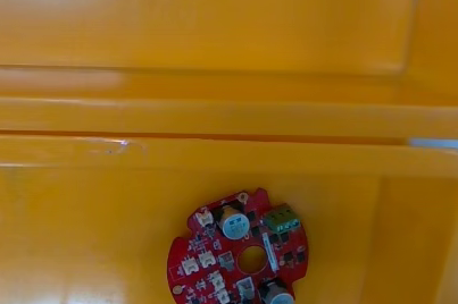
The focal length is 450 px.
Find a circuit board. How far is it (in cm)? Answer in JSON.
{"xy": [209, 273], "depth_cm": 27.1}
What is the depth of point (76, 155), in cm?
19.4
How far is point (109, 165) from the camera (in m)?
0.20
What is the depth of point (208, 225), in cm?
26.3
